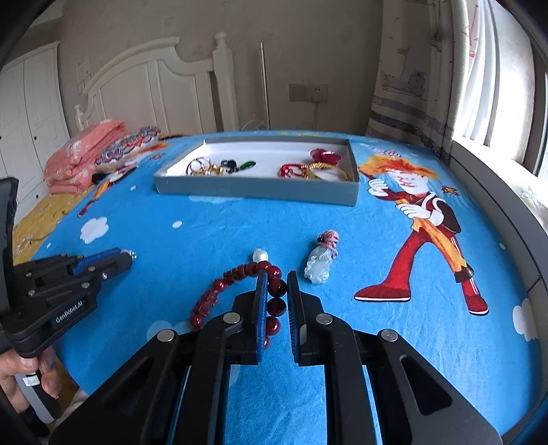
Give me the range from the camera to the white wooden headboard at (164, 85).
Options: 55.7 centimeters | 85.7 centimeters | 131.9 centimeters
85.7 centimeters
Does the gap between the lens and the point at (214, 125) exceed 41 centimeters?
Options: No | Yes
Yes
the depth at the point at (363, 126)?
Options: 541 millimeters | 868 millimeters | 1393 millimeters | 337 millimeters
868 millimeters
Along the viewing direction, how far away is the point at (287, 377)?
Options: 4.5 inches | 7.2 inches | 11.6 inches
4.5 inches
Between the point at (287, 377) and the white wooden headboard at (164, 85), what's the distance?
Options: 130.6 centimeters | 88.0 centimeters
130.6 centimeters
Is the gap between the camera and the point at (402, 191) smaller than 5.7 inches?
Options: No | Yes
No
